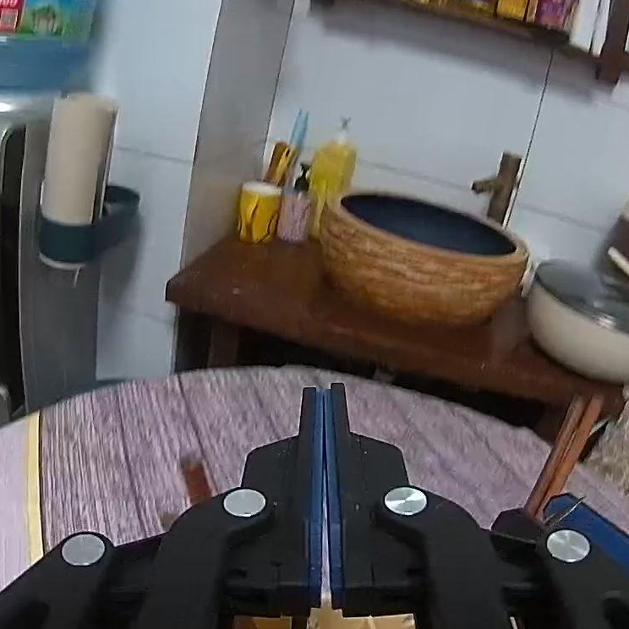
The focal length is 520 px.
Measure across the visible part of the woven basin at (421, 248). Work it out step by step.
Actual size ≈ 35.2 cm
Edges: (317, 232), (515, 293)
Apparent size = sqrt((515 - 317)^2 + (293 - 232)^2) = 207 px
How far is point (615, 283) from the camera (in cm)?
85.3
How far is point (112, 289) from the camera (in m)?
0.92
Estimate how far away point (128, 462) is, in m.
0.44
